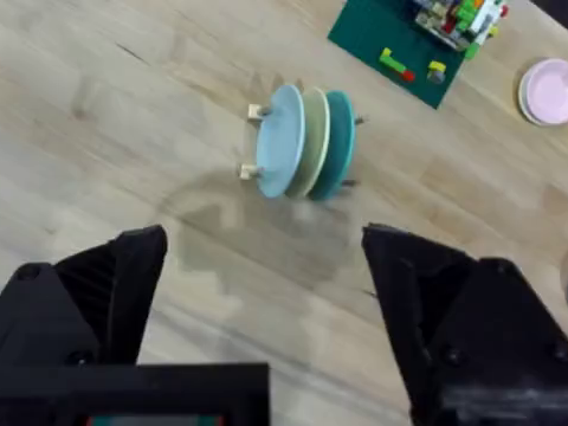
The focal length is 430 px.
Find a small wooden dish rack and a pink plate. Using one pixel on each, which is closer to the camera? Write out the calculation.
Small wooden dish rack: at (247, 174), depth: about 47.9 cm
Pink plate: at (550, 91), depth: about 54.3 cm
Compare the depths: 47.9 < 54.3
Closer: small wooden dish rack
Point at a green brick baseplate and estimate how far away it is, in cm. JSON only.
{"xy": [398, 53], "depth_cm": 51.4}
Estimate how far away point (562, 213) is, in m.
0.574
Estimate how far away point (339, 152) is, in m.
0.413
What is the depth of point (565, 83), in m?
0.543
